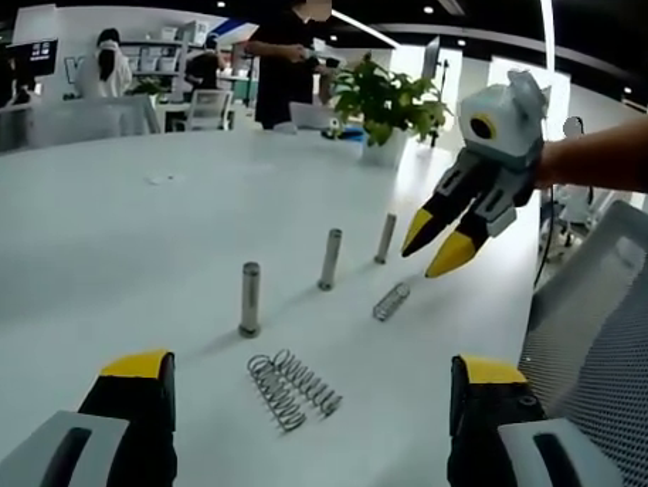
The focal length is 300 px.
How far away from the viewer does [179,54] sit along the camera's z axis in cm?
397.9

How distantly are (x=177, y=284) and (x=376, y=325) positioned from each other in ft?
0.595

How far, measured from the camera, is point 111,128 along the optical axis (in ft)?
2.898

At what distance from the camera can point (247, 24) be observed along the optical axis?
14.235ft

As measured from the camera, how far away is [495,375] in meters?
0.088

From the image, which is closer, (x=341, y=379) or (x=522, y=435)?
(x=522, y=435)

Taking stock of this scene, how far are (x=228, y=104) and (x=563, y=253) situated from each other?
4200 mm

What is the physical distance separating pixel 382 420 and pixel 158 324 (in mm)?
176

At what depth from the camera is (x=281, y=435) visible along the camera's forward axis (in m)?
0.147

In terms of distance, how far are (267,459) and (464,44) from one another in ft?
19.897

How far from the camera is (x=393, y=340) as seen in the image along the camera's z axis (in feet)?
0.769

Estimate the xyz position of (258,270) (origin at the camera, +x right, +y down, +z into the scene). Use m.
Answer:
(-0.043, 0.018, 0.194)

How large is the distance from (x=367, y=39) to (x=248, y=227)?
6485mm

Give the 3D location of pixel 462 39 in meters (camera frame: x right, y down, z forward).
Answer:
(2.582, -3.677, 4.120)

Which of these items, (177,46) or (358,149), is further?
(177,46)

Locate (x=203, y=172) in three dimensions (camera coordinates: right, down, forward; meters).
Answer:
(-0.254, -0.146, 0.583)

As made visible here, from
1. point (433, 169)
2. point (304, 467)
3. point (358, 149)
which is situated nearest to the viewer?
point (304, 467)

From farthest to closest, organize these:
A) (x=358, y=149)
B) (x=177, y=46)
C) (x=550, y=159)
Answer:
(x=177, y=46), (x=358, y=149), (x=550, y=159)

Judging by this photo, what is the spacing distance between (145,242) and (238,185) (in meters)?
0.259

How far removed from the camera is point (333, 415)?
16.5 cm

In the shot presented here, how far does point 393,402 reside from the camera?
17.7 centimetres

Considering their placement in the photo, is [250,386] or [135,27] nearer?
[250,386]

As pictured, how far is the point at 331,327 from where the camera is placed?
9.45 inches
